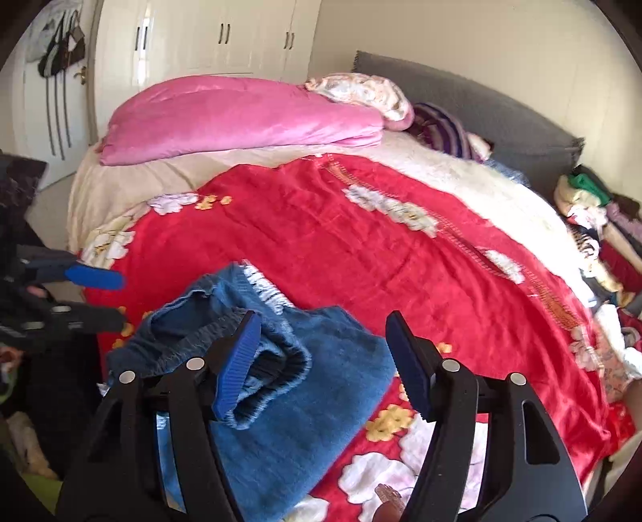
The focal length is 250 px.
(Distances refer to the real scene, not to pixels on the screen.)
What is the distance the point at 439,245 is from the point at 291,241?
0.251m

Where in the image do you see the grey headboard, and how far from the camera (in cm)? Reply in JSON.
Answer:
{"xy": [501, 117], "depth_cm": 126.0}

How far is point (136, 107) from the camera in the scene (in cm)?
53.7

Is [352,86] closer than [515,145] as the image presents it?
Yes

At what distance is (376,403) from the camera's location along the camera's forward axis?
6.95 inches

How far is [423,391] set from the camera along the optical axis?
2.69 inches

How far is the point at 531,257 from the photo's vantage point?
1.427 feet

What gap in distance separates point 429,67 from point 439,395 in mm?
2364

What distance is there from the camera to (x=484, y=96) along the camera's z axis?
128.6 centimetres

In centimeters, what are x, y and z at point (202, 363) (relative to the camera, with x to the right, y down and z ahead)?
(-4.1, 3.7, 7.4)

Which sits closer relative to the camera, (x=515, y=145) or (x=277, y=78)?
(x=515, y=145)

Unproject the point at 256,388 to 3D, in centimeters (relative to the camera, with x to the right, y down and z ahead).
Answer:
(-4.5, 9.2, 15.2)

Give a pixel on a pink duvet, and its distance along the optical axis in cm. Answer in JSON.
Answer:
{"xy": [240, 117], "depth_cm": 62.9}

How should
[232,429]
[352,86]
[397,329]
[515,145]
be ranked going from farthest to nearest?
[515,145] > [352,86] > [232,429] > [397,329]

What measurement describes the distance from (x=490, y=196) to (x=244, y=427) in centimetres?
103.5

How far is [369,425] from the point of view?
0.172 meters

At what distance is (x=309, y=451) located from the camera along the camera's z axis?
0.145m

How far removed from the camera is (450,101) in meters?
1.481

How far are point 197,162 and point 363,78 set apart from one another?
39.87 inches
